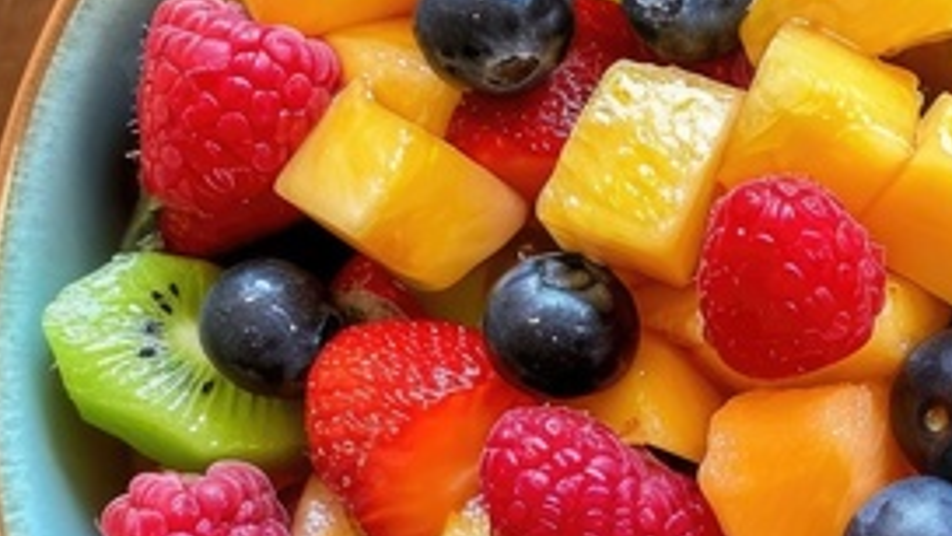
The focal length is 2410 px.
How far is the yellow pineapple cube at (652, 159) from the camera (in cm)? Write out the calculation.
Edge pixels: (674, 67), (615, 269)
Physical size ≈ 2.3 cm
Size in the image = √((674 - 615)² + (269 - 67)²) = 210 px
Distance from the camera = focal length · physical size / size in the image = 2410 · 2.3 / 210 = 26.4 cm
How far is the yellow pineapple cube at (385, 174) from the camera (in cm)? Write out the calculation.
Edge pixels: (312, 131), (491, 258)
Physical size ≈ 2.5 cm
Size in the image = √((491 - 312)² + (258 - 131)²) = 219 px
Distance from the camera = focal length · physical size / size in the image = 2410 · 2.5 / 219 = 27.5 cm
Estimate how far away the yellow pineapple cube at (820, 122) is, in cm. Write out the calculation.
Edge pixels: (794, 25), (727, 188)
Physical size ≈ 1.9 cm
Size in the image = √((794 - 727)² + (188 - 25)²) = 176 px
Distance from the camera = focal length · physical size / size in the image = 2410 · 1.9 / 176 = 26.0 cm
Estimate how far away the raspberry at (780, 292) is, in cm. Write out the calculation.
Edge pixels: (789, 177), (789, 380)
Physical size ≈ 2.1 cm
Size in the image = 380 - 177 = 203 px
Distance from the camera = focal length · physical size / size in the image = 2410 · 2.1 / 203 = 24.9 cm
